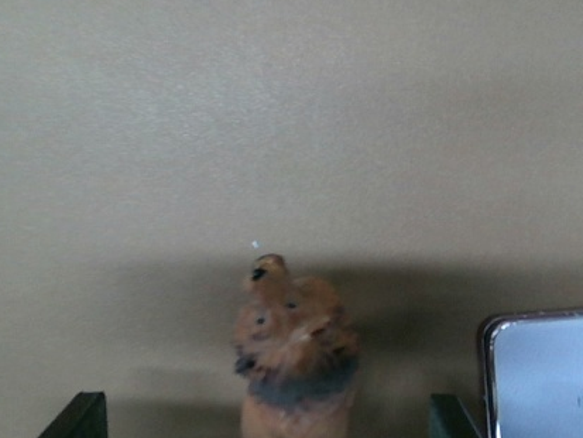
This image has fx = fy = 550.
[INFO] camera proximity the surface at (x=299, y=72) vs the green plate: not in this picture
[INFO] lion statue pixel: (x=295, y=421)
